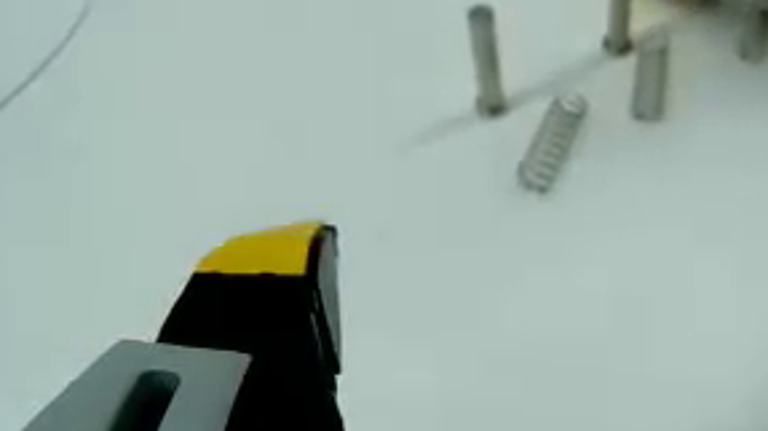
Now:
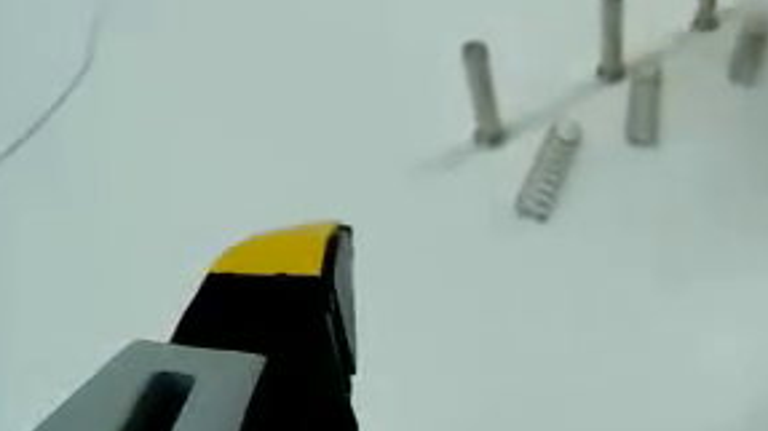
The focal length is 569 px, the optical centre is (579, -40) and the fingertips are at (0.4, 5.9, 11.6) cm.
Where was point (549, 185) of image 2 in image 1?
[551, 158]
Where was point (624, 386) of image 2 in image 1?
[625, 369]
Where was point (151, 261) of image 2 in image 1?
[139, 237]
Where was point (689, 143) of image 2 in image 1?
[695, 120]
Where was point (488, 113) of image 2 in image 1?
[491, 82]
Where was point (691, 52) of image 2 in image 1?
[700, 27]
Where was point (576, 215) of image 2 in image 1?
[579, 189]
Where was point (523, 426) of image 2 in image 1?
[519, 409]
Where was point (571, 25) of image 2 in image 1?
out of view
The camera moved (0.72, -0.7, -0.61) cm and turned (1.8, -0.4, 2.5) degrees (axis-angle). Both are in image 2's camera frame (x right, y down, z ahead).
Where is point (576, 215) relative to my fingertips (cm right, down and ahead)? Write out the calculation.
In image 1: (579, 189)
Lens distortion: noticeable, but triangulation still works here
With the camera's turn undone = (579, 189) rotated by (-1.8, 0.4, -2.5) degrees = (594, 210)
Parallax in x = 594 - 576 = 18 px
Pixels from centre = 594 - 579 = 15 px
Depth = (focal length × move right - pixels from centre × move ahead) / parallax = (569 × 0.72 - 15 × (-0.61)) / 18 = (409.68 - (-9.15)) / 18 = 418.83 / 18 = 23.3 cm
Right of the camera ≈ -0.1 cm
Down from the camera ≈ 11.2 cm
Offset = (right, down, depth) - fingertips = (-0.1, 11.2, 23.3) - (0.4, 5.9, 11.6) = (-0.5, 5.3, 11.7) cm
Between the fingers? no
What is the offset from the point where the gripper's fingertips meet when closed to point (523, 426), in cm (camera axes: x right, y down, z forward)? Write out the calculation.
In image 1: (519, 409)
Lens distortion: too large to triangulate
Depth by eye ≈ 14.9 cm
Right of the camera ≈ -2.0 cm
Down from the camera ≈ 16.3 cm
Offset = (right, down, depth) - fingertips = (-2.0, 16.3, 14.9) - (0.4, 5.9, 11.6) = (-2.4, 10.4, 3.3) cm
Between the fingers? no
